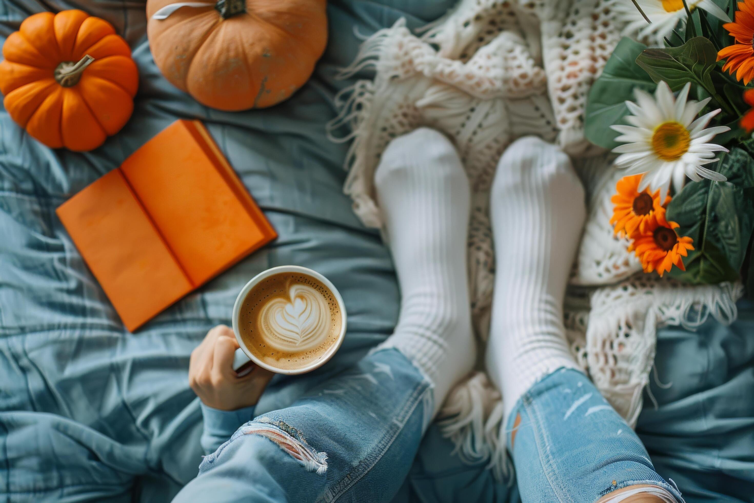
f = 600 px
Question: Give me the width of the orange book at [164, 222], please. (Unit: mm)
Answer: 164mm

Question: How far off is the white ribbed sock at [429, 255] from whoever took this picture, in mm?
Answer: 603mm

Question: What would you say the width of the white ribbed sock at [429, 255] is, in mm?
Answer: 74mm

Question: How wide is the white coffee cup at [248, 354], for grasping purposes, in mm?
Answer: 93mm

